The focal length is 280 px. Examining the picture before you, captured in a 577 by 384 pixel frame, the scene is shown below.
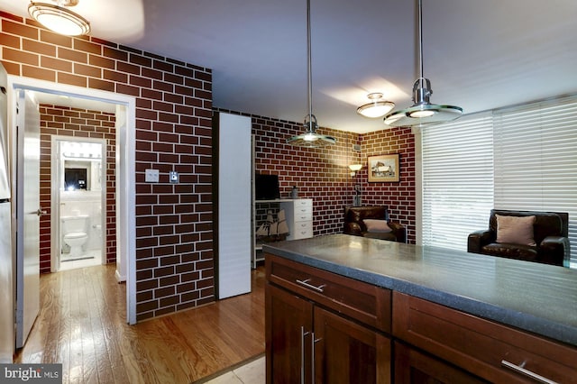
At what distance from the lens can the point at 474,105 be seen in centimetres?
415

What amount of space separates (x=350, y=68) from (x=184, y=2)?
1.67m

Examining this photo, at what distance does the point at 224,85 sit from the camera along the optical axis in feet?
11.1

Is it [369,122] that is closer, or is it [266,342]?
[266,342]

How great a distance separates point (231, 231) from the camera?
320 centimetres

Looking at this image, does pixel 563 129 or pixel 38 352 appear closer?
pixel 38 352

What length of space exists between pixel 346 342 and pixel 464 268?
569 mm

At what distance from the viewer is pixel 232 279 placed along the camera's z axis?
10.5 feet

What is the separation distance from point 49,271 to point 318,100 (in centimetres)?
445

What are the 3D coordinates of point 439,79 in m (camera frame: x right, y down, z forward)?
(1.70, -1.26, 3.19)

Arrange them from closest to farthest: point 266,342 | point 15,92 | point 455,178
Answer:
point 266,342 < point 15,92 < point 455,178

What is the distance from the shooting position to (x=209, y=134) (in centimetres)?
294

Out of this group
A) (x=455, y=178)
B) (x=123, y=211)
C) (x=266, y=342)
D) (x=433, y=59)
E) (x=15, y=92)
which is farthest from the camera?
(x=455, y=178)

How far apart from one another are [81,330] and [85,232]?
3.53m

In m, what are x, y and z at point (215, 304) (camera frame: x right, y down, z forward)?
(-0.76, 1.17, 2.96)

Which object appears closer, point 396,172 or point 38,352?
point 38,352

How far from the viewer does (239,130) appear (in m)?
3.25

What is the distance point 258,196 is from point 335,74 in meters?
2.17

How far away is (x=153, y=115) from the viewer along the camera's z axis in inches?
102

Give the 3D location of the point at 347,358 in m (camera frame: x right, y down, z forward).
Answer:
(0.24, 0.68, 1.16)

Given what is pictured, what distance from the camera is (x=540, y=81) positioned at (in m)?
3.24

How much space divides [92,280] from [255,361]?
2.83m

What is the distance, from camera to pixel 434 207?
4.99m
